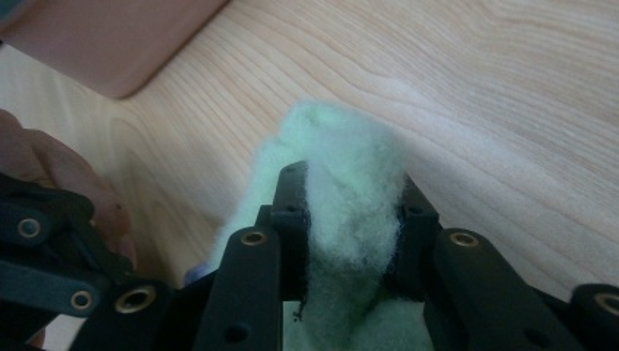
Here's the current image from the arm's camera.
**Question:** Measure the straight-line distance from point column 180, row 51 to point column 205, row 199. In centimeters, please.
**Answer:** 12.0 cm

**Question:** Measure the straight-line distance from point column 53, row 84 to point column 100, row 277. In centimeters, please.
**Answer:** 29.2 cm

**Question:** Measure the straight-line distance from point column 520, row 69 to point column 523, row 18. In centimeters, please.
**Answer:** 2.6 cm

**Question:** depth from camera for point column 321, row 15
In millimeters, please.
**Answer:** 179 mm

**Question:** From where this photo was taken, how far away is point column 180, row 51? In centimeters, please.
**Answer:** 22.0 cm

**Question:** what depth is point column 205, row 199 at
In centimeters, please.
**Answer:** 16.1 cm

